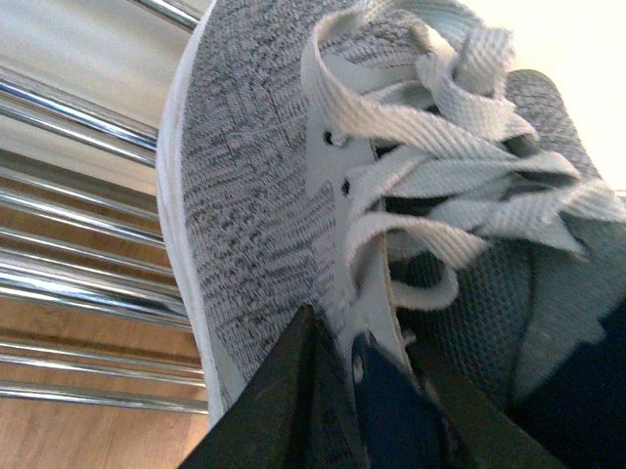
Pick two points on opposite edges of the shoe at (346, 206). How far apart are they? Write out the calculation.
True span ≈ 11.5 cm
Edges: (160, 214), (615, 196)
Span in the image = √((615 − 160)² + (214 − 196)²) = 455 px
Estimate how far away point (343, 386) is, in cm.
8.3
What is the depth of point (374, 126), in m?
0.08
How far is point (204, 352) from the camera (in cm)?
10.1
